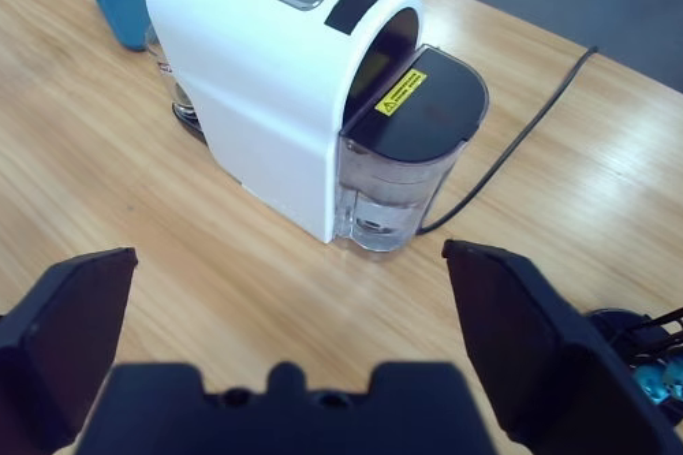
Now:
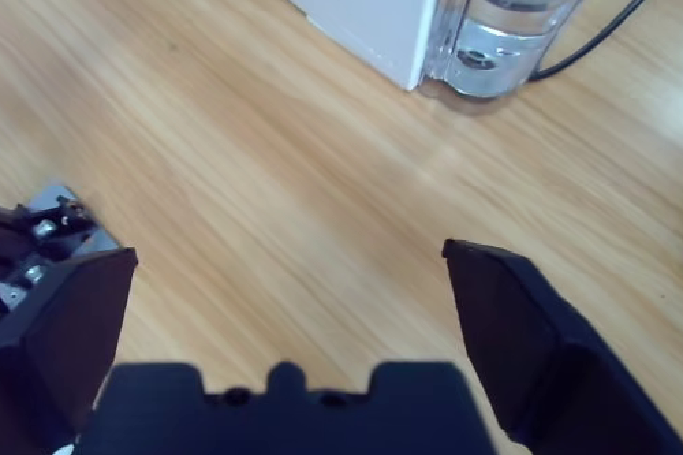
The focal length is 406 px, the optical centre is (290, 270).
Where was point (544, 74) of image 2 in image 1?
[427, 229]
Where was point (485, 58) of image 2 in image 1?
[377, 225]
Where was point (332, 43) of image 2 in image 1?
[263, 204]
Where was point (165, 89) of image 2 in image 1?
[121, 242]
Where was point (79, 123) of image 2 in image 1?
[39, 273]
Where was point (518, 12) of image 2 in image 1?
[391, 205]
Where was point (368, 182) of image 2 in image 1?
[298, 319]
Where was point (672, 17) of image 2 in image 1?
[520, 181]
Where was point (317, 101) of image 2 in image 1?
[252, 252]
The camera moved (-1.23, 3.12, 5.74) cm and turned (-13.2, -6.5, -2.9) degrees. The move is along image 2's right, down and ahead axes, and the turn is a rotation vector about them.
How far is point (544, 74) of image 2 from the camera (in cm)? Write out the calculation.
In image 1: (427, 229)
Lens distortion: small
Without the rotation = (427, 229) rotated by (13.2, 6.5, 2.9) degrees = (494, 135)
Disparity in y = 135 - 74 = 61 px
Pixels from centre = 135 - 270 = -135 px
Depth = (focal length × move down - pixels from centre × move ahead) / disparity = (406 × 3.12 - (-135) × 5.74) / 61 = (1266.72 - (-774.9)) / 61 = 2041.62 / 61 = 33.5 cm
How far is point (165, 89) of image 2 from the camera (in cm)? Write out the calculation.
In image 1: (121, 242)
Lens distortion: small
Without the rotation = (121, 242) rotated by (13.2, 6.5, 2.9) degrees = (171, 140)
Disparity in y = 140 - 89 = 51 px
Pixels from centre = 140 - 270 = -130 px
Depth = (focal length × move down - pixels from centre × move ahead) / disparity = (406 × 3.12 - (-130) × 5.74) / 51 = (1266.72 - (-746.2)) / 51 = 2012.92 / 51 = 39.5 cm
